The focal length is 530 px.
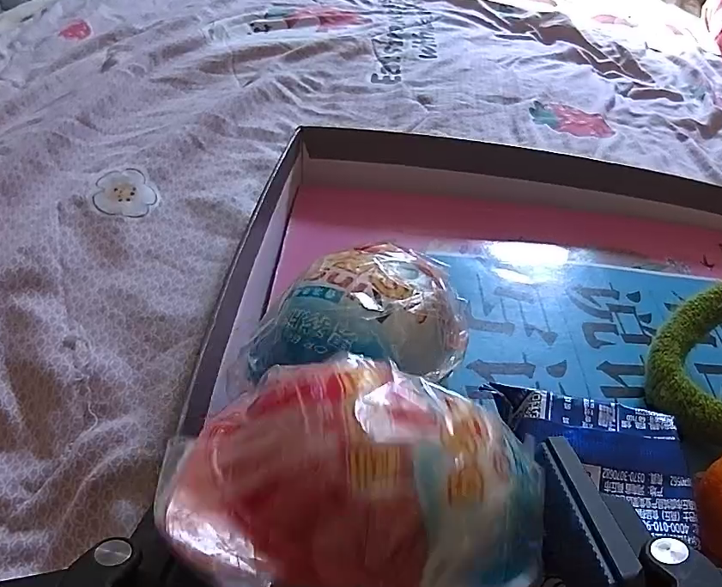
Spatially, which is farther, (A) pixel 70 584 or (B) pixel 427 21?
(B) pixel 427 21

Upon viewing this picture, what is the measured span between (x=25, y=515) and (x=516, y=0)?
0.765m

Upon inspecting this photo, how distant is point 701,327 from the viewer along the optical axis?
170 millimetres

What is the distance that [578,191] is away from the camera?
0.265 m

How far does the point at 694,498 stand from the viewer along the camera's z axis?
0.370 ft

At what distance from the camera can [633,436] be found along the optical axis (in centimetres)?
12.7

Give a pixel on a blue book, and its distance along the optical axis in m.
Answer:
(543,303), 0.209 m

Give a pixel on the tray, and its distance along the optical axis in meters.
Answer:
(269,226), 0.208 meters

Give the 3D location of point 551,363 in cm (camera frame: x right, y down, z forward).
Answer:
(6.9, 2.6, 18.4)

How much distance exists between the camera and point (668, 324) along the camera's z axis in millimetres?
174

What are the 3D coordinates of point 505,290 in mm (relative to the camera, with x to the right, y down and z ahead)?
(60, -2, 216)

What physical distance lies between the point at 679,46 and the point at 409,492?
0.829m

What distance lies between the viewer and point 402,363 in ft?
0.440

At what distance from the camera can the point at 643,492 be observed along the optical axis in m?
0.116

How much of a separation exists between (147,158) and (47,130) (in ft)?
0.293

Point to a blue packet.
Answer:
[612,449]

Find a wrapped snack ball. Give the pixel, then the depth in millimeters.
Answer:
(354, 492), 76 millimeters

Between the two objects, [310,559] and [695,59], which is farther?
[695,59]

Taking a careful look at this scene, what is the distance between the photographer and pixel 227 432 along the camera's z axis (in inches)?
3.39

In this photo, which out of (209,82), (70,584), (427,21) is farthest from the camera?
(427,21)

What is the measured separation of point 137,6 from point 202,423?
1.738 feet
